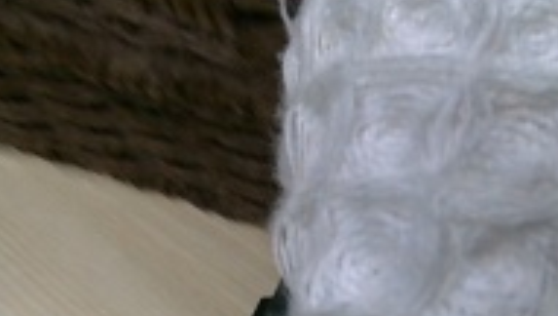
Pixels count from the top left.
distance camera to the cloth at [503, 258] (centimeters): 6
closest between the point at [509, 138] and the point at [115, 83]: point at [509, 138]
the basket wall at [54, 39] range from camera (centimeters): 15
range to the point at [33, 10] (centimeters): 15
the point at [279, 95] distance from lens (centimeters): 13
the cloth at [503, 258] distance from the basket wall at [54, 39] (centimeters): 12
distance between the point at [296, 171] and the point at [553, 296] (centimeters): 3
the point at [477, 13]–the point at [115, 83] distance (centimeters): 10
